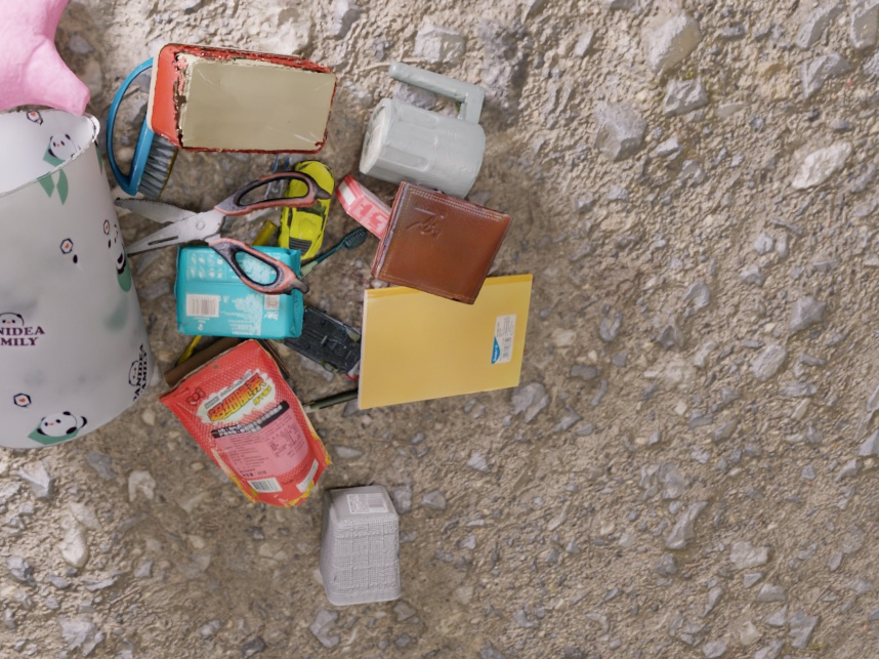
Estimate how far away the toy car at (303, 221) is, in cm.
97.6
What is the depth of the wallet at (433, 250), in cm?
93.7
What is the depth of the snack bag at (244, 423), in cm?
103.1
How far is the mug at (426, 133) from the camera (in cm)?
94.6
